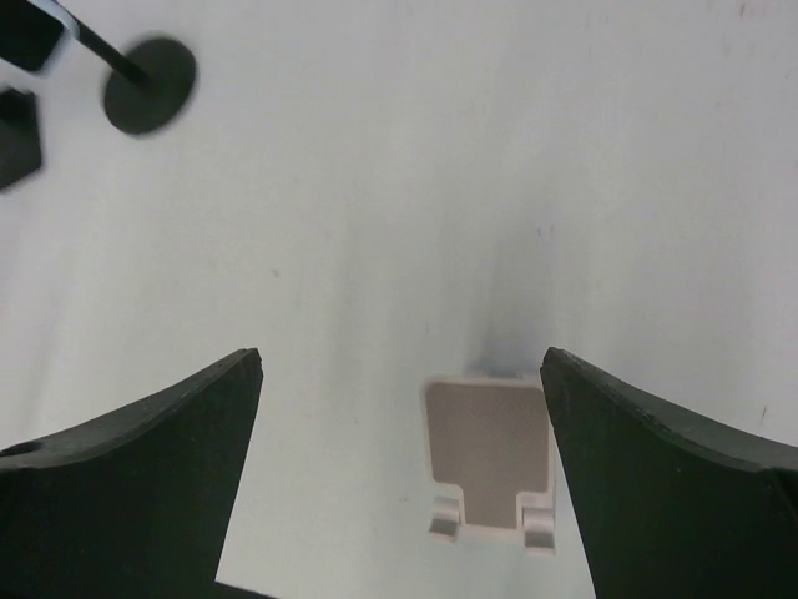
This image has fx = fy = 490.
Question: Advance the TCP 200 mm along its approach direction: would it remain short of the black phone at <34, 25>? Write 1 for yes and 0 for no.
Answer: 1

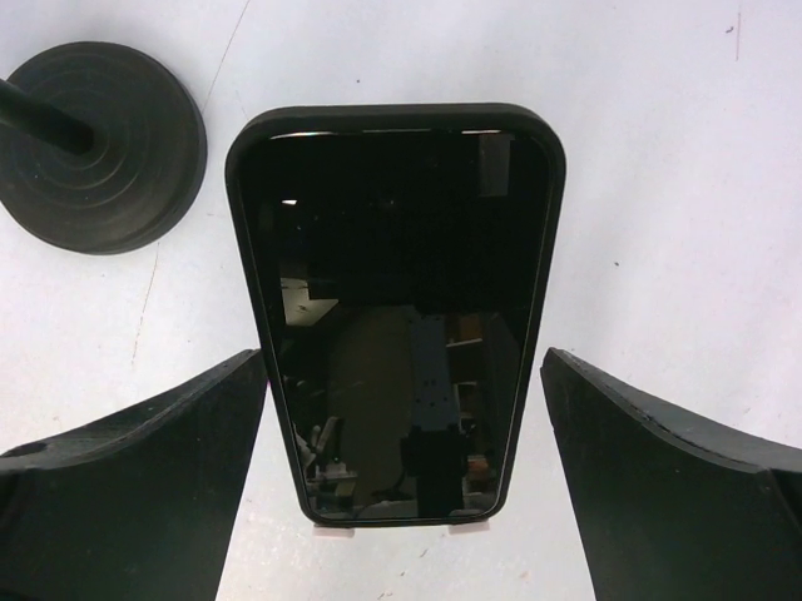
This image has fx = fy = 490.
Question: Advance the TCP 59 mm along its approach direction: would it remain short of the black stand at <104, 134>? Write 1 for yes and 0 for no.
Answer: 1

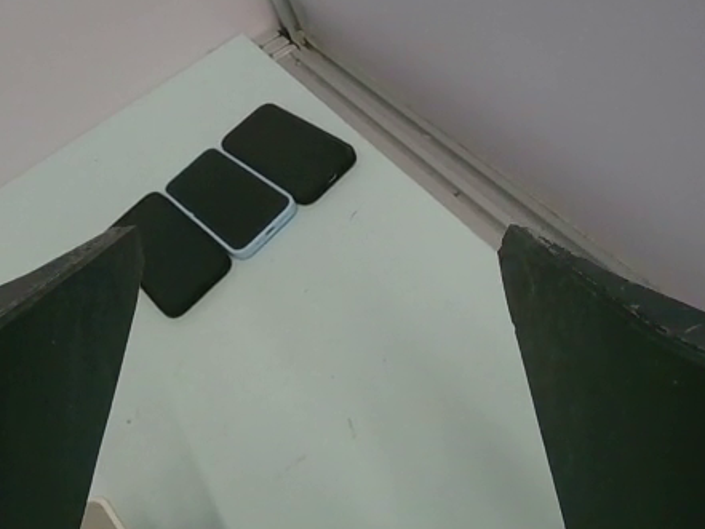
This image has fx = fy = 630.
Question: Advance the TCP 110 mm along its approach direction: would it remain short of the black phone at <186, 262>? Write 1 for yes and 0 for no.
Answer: 1

